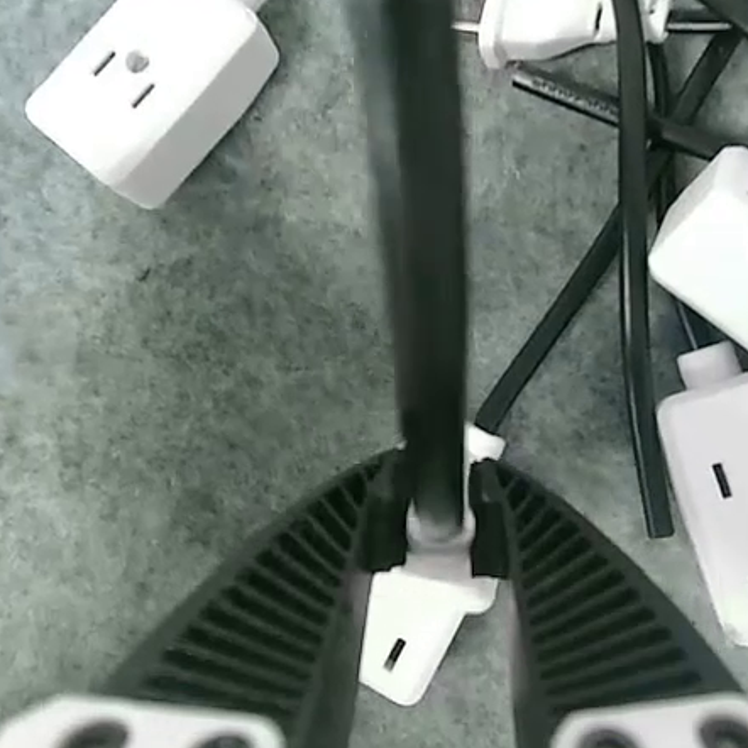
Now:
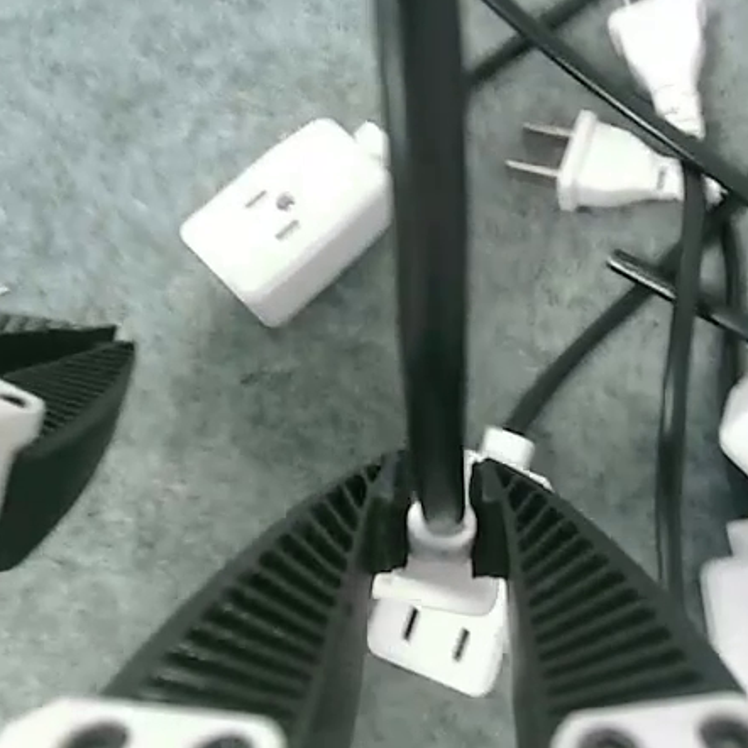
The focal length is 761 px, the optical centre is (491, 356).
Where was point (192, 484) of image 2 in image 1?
[107, 396]
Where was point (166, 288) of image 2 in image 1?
[39, 188]
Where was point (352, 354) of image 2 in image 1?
[255, 232]
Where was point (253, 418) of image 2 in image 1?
[159, 317]
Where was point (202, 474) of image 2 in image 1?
[116, 384]
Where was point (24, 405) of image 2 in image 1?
out of view
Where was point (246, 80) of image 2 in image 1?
out of view
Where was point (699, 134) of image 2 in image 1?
out of view
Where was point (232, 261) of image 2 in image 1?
[89, 140]
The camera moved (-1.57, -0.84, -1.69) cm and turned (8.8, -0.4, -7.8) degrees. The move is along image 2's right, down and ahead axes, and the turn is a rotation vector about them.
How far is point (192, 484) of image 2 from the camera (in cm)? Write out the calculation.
Same point in image 1: (107, 396)
Lens distortion: small
With the camera's turn undone = (107, 396) rotated by (-8.8, 0.4, 7.8) degrees = (98, 461)
Shift in x = 98 - 192 = -94 px
Pixels from centre = 98 - 491 = -393 px
Depth = (focal length * move right - pixels from centre * move ahead) / shift = (761 * (-1.57) - (-393) * (-1.69)) / (-94) = (-1194.77 - 664.17) / (-94) = -1858.94 / (-94) = 19.8 cm
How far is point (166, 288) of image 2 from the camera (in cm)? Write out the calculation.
Same point in image 1: (39, 188)
Lens distortion: small
With the camera's turn undone = (39, 188) rotated by (-8.8, 0.4, 7.8) degrees = (77, 250)
Shift in x = 77 - 166 = -89 px
Pixels from centre = 77 - 491 = -414 px
Depth = (focal length * move right - pixels from centre * move ahead) / shift = (761 * (-1.57) - (-414) * (-1.69)) / (-89) = (-1194.77 - 699.66) / (-89) = -1894.43 / (-89) = 21.3 cm
